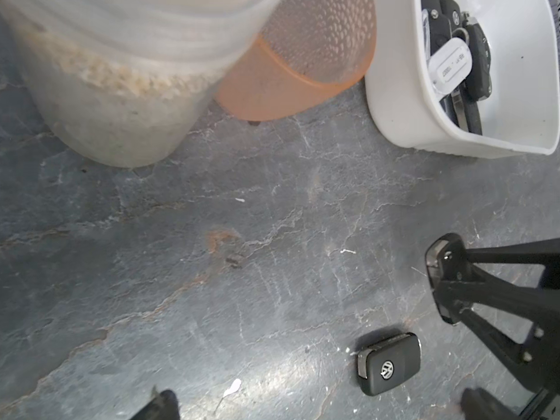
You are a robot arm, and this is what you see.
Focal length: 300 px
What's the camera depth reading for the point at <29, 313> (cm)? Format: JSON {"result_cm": 14.2}
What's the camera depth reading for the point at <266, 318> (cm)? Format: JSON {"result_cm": 19.0}
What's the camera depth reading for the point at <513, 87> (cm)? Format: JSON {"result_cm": 33.1}
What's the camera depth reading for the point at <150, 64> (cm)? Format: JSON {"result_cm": 6.9}
